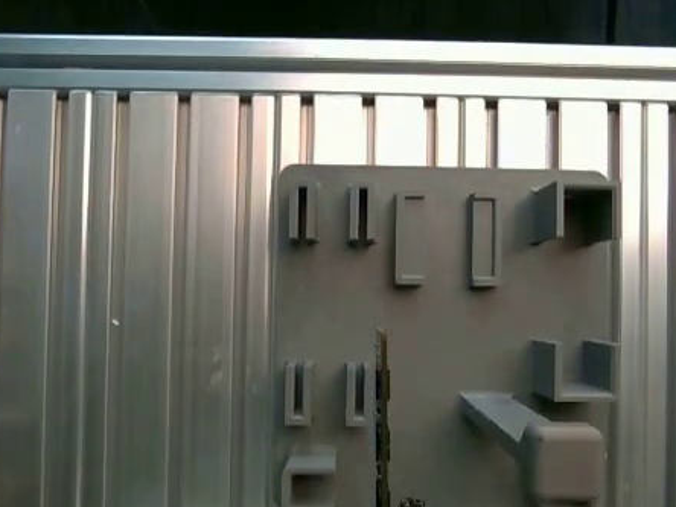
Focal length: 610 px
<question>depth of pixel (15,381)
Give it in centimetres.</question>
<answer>about 38cm</answer>
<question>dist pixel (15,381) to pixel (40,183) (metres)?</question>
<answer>about 0.13m</answer>
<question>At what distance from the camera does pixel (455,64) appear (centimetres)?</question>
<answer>about 39cm</answer>
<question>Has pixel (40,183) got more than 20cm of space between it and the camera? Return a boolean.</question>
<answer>true</answer>
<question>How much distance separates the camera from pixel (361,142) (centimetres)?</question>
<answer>about 39cm</answer>
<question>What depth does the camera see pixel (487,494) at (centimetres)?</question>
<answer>about 37cm</answer>
